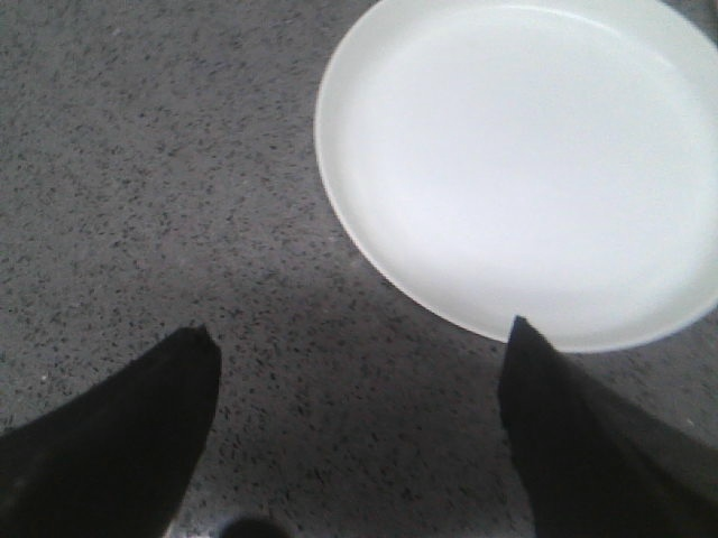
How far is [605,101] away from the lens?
0.263m

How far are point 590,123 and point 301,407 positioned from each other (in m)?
0.182

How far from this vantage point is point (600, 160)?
0.251m

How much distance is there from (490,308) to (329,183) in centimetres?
8.4

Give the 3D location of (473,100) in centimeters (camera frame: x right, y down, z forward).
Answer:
(5.5, -6.9, 26.6)

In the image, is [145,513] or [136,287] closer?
[145,513]

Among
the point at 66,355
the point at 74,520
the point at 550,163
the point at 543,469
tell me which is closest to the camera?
the point at 74,520

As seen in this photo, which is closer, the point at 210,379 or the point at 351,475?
the point at 210,379

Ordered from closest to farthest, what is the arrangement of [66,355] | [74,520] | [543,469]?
1. [74,520]
2. [543,469]
3. [66,355]

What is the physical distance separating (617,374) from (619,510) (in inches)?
6.16

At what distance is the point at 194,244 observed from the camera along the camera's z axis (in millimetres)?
241

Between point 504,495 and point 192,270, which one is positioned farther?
point 192,270

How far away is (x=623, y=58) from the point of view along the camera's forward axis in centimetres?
27.3

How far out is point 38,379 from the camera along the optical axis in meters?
0.221

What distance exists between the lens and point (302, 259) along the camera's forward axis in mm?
237

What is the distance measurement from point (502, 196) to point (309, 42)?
128 mm

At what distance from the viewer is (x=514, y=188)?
0.806ft

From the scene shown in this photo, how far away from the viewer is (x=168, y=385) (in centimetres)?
9.4

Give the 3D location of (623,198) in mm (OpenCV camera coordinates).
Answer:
(115, -20, 243)

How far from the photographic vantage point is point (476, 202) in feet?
0.799

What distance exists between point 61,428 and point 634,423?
80 millimetres

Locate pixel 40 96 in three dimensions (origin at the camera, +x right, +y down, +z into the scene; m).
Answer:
(-0.157, -0.073, 0.274)

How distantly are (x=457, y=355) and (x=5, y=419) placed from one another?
0.178 m
